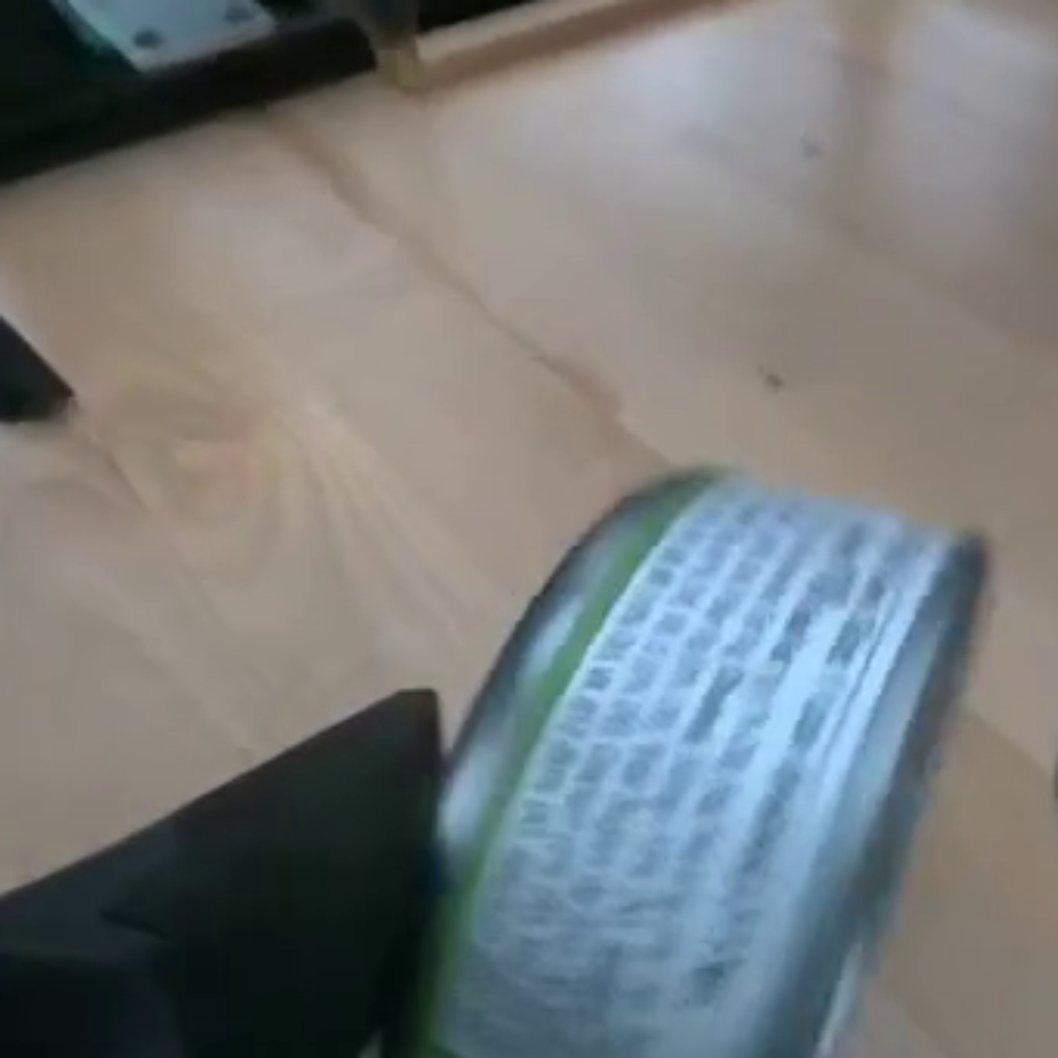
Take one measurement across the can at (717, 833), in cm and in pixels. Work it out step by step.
Real size ~ 3.6 cm
Edge pixels: (454, 763), (894, 880)
Apparent size = sqrt((894 - 454)**2 + (880 - 763)**2) = 455 px
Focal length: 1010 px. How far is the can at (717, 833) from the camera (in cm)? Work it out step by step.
Distance = focal length * real size / apparent size = 1010 * 3.6 / 455 = 8.0 cm
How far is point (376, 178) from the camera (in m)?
0.31
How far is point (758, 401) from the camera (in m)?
0.23
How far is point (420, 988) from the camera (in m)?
0.08
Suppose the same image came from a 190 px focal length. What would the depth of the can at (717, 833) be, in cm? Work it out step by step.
Distance = focal length * real size / apparent size = 190 * 3.6 / 455 = 1.5 cm
